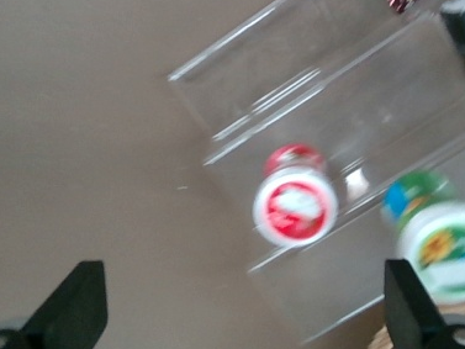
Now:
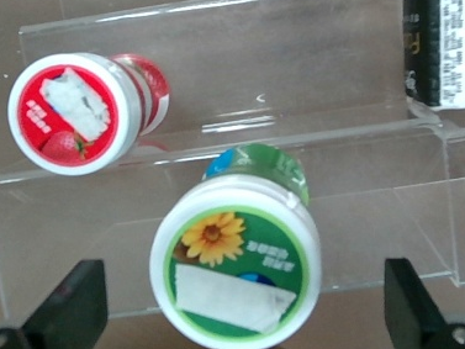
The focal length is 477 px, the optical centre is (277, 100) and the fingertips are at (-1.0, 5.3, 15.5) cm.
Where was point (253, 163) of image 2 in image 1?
[418, 192]
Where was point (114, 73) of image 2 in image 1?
[310, 174]
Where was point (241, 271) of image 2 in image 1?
[459, 255]
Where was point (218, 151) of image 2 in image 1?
[385, 187]
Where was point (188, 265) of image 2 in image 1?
[432, 265]
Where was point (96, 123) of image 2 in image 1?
[315, 207]
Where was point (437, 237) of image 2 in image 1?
out of view
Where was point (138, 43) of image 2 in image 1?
[285, 136]
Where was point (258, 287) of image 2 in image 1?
out of view
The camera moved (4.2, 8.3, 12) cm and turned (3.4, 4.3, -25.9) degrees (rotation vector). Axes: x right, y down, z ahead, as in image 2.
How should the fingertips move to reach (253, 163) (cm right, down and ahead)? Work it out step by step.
Same point in image 1: (418, 192)
Lens distortion: small
With the camera's turn undone = (418, 192) rotated by (-3.4, -4.3, 25.9) degrees = (323, 264)
Disparity in y = 264 - 163 = 101 px
Pixels from centre = 264 - 100 = 164 px
Depth = (focal length * move down - pixels from centre * move ahead) / disparity = (477 * 8.3 - 164 * 12) / 101 = (3959.1 - 1968) / 101 = 1991.1 / 101 = 19.7 cm
Right of the camera = (x - centre x) * depth / focal length = (253 - 277) * 19.7 / 477 = -1.0 cm
Down from the camera = (y - centre y) * depth / focal length = (163 - 100) * 19.7 / 477 = 2.6 cm
Offset = (right, down, depth) - fingertips = (-1.0, 2.6, 19.7) - (-1.0, 5.3, 15.5) = (0.0, -2.7, 4.2) cm
Would the fingertips close on that exact spot? no
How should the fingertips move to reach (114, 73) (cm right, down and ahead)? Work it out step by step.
Same point in image 1: (310, 174)
Lens distortion: small
With the camera's turn undone = (310, 174) rotated by (-3.4, -4.3, 25.9) degrees = (233, 201)
Disparity in y = 201 - 73 = 128 px
Pixels from centre = 201 - 100 = 101 px
Depth = (focal length * move down - pixels from centre * move ahead) / disparity = (477 * 8.3 - 101 * 12) / 128 = (3959.1 - 1212) / 128 = 2747.1 / 128 = 21.5 cm
Right of the camera = (x - centre x) * depth / focal length = (114 - 277) * 21.5 / 477 = -7.3 cm
Down from the camera = (y - centre y) * depth / focal length = (73 - 100) * 21.5 / 477 = -1.2 cm
Offset = (right, down, depth) - fingertips = (-7.3, -1.2, 21.5) - (-1.0, 5.3, 15.5) = (-6.3, -6.5, 6.0) cm
Would the fingertips close on that exact spot? no
